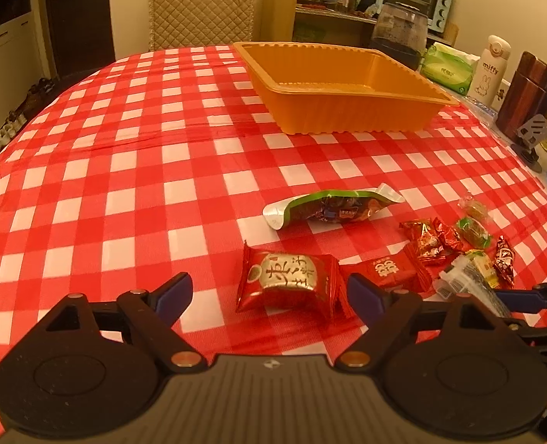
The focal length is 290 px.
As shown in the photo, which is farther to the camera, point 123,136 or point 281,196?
point 123,136

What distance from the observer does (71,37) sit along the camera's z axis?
75.45 inches

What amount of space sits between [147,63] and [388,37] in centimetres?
51.0

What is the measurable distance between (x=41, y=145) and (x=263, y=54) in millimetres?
345

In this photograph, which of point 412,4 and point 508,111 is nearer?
point 508,111

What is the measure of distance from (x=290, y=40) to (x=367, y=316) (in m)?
1.092

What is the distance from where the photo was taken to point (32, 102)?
1.711m

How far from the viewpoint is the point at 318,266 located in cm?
18.1

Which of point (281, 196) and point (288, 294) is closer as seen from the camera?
point (288, 294)

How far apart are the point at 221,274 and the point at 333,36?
60.30 inches

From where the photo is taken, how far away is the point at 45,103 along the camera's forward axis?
1814 millimetres

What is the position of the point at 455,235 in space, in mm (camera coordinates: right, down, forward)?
(159, 14, 216)

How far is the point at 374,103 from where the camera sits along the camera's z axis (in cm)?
29.0

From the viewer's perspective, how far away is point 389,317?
0.080m

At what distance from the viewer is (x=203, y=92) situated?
37.5 centimetres

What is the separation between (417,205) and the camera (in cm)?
26.4

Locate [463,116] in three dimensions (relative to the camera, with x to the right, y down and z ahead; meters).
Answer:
(0.363, -0.194, 0.433)
